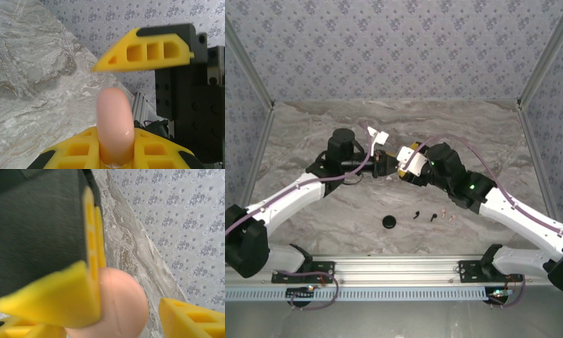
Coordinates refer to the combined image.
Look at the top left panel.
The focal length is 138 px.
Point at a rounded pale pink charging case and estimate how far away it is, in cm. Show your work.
Pixel: (115, 120)
Endpoints: (97, 127), (133, 125)
Size in the image = √((133 − 97)² + (127 − 125)²) = 36 px
Real size ≈ 1.8 cm
Distance from the camera = focal length × real size / size in the image = 138 × 1.8 / 36 = 6.9 cm
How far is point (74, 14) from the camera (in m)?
0.641
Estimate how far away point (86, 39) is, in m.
0.683
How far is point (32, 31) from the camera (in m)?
0.457
